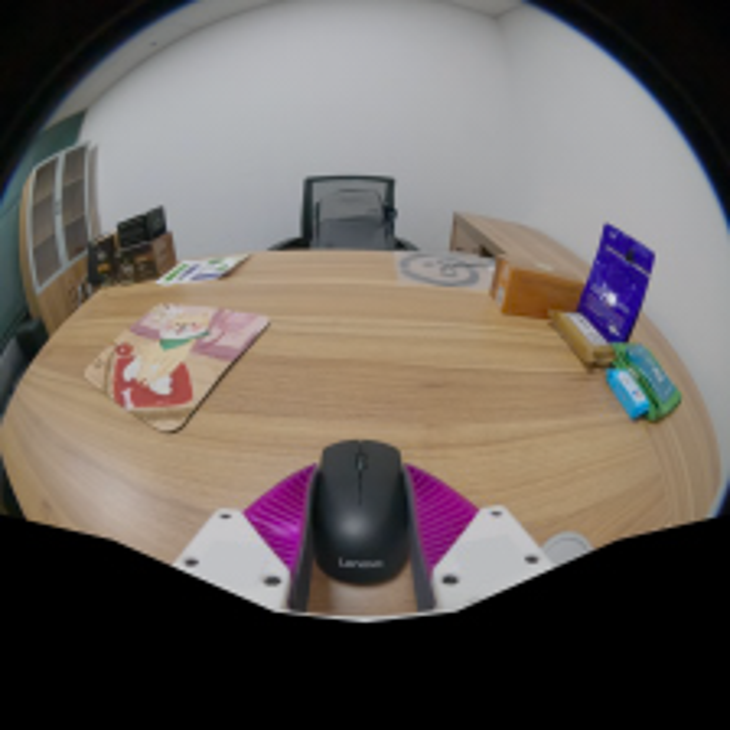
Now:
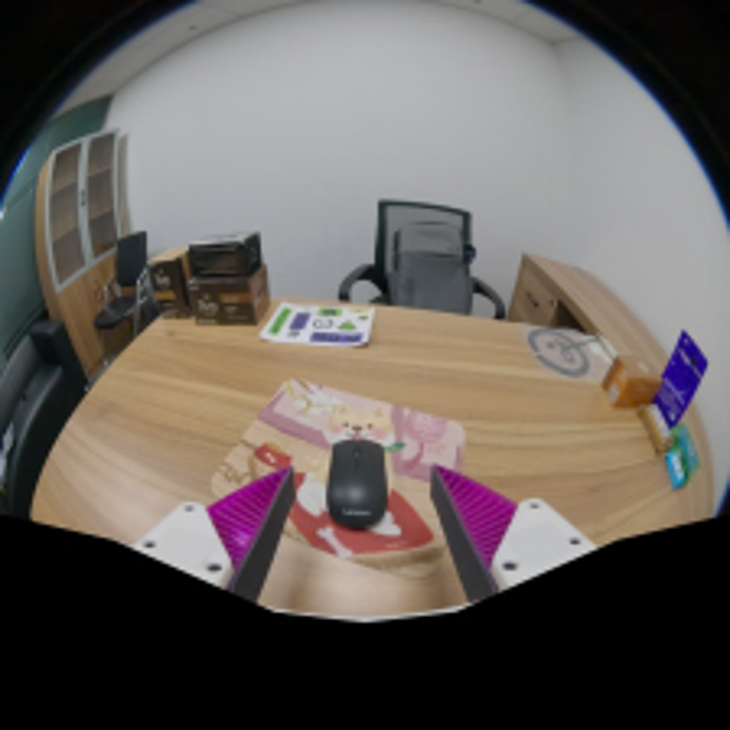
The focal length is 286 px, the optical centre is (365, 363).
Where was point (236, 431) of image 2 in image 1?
[112, 339]
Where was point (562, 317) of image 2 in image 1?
hidden
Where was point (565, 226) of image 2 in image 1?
[509, 189]
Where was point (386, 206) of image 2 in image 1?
[312, 183]
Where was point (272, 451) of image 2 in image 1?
[125, 346]
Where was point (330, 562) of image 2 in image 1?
[119, 413]
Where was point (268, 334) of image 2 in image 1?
[163, 281]
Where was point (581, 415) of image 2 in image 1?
[440, 314]
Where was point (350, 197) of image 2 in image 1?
[288, 180]
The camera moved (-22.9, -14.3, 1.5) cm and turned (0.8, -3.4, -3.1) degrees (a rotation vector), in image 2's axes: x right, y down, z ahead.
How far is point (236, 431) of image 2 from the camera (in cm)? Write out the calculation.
Same point in image 1: (112, 339)
Lens distortion: too large to triangulate
Estimated depth ≈ 33.4 cm
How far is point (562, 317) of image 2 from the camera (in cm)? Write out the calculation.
Same point in image 1: hidden, so can't triangulate
Estimated depth ≈ 87.0 cm
